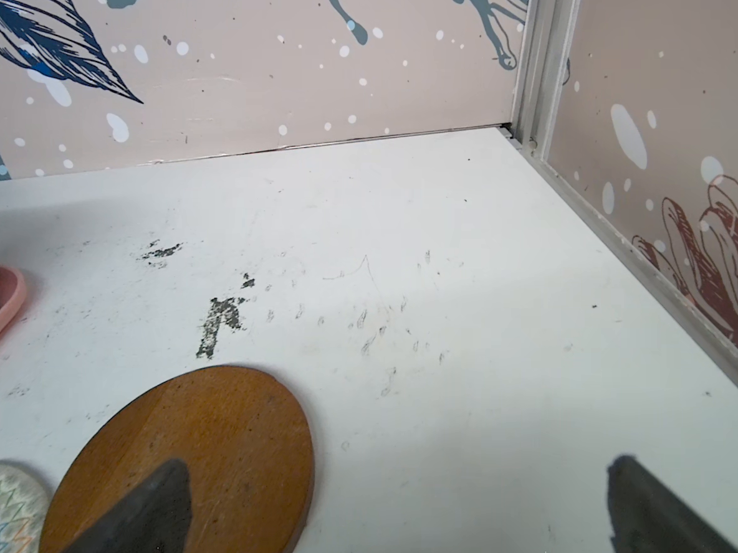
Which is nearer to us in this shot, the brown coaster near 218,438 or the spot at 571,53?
the brown coaster near 218,438
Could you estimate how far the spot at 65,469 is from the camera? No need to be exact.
220 millimetres
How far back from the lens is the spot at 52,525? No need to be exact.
192 millimetres
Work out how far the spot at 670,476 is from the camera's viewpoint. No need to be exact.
194 millimetres
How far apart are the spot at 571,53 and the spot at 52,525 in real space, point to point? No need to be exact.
514 millimetres
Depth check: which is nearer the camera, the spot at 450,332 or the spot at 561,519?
the spot at 561,519
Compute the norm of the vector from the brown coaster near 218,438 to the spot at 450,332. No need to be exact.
137 millimetres
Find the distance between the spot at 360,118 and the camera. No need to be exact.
476 millimetres
